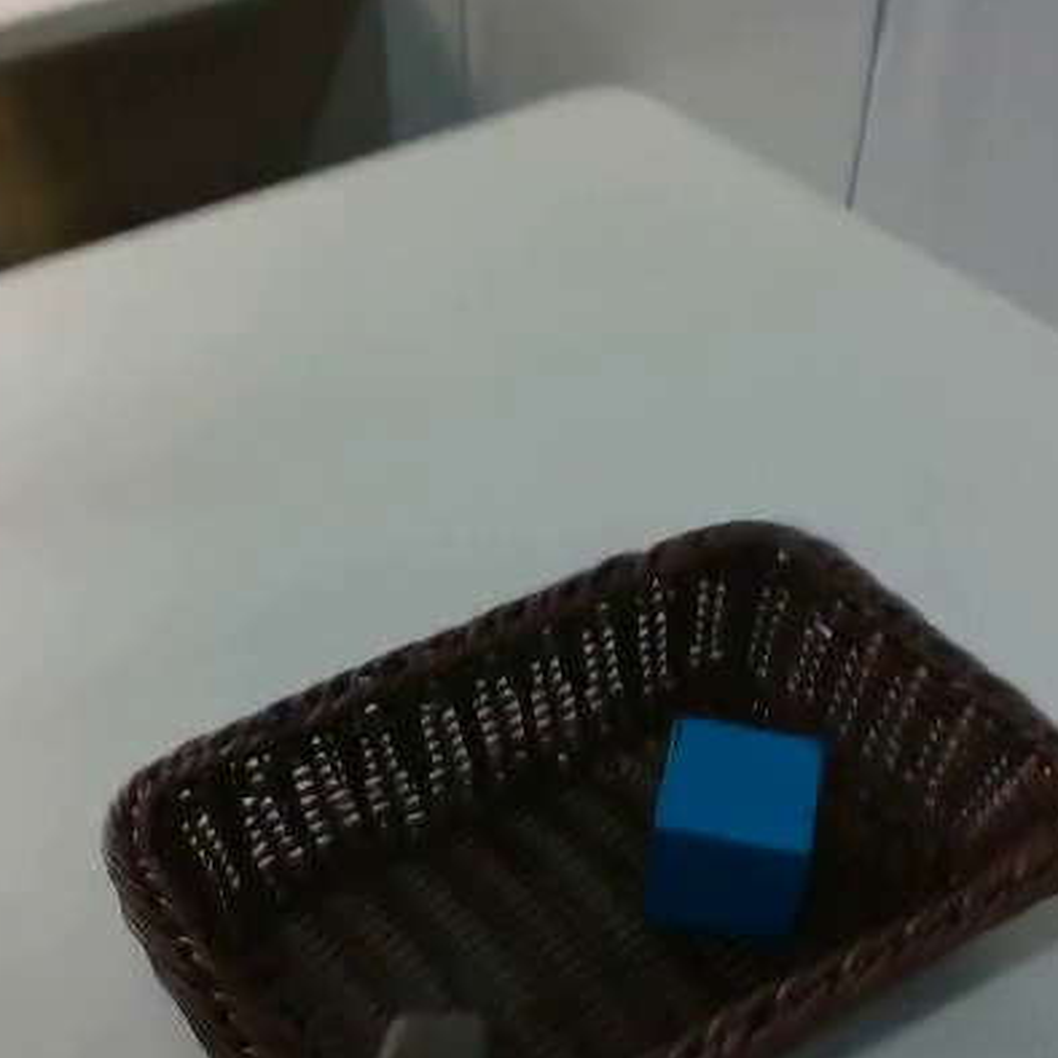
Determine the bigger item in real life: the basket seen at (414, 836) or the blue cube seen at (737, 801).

the basket

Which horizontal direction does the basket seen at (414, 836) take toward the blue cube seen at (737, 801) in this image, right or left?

right

